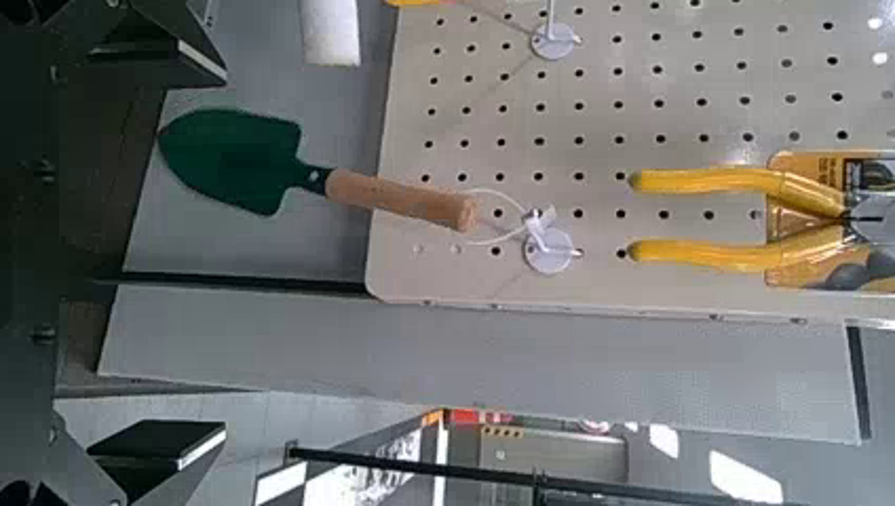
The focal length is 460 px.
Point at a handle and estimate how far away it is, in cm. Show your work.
Position in the image: (442, 207)
Edge pixels: (328, 181), (476, 217)
Apparent size = √((476 − 328)² + (217 − 181)²) = 152 px
True size ≈ 8.7 cm
Distance from the camera = focal length × true size ÷ apparent size = 460 × 8.7 ÷ 152 = 26.3 cm
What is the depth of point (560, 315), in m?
0.340
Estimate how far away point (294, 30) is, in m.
0.456
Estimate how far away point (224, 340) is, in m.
0.387
